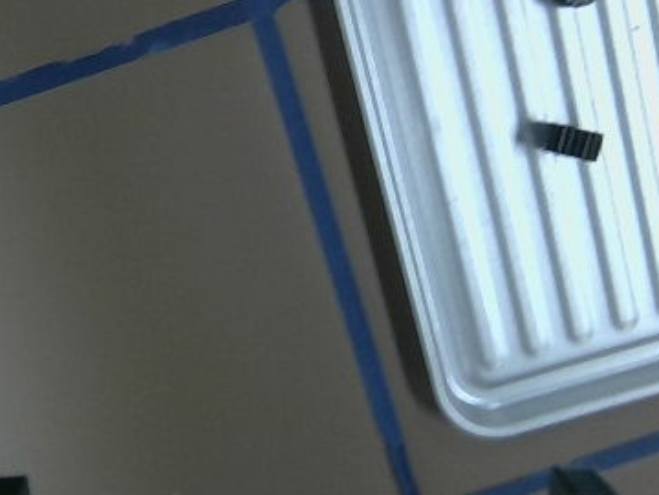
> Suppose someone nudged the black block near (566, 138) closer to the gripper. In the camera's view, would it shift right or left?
left
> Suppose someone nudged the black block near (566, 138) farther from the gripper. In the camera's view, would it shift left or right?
right
